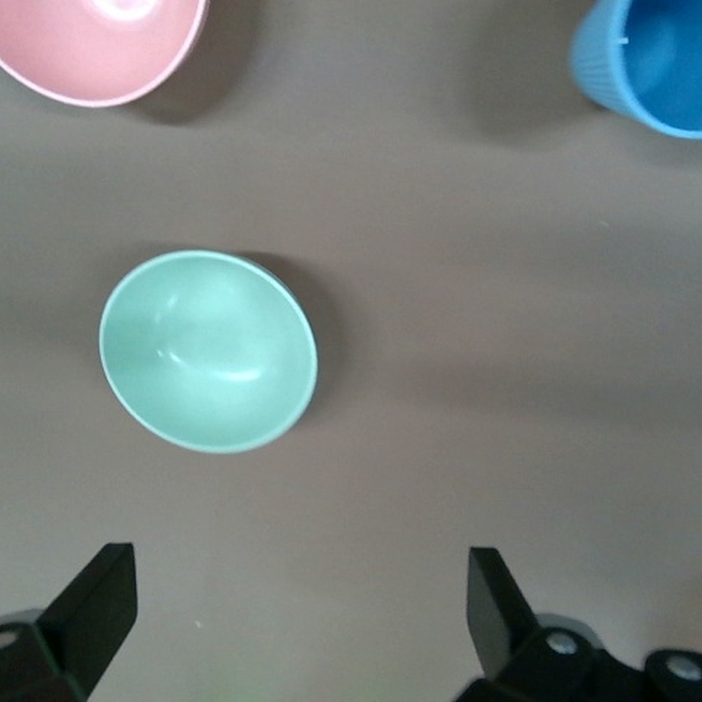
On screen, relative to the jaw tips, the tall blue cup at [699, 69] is higher.
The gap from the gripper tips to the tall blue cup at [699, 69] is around 0.311 meters.
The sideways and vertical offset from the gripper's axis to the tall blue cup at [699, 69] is 0.196 meters right and 0.191 meters up.
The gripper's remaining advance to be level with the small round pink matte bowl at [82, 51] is 0.179 meters.
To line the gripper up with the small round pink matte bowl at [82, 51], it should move 0.135 meters left and 0.210 meters up.
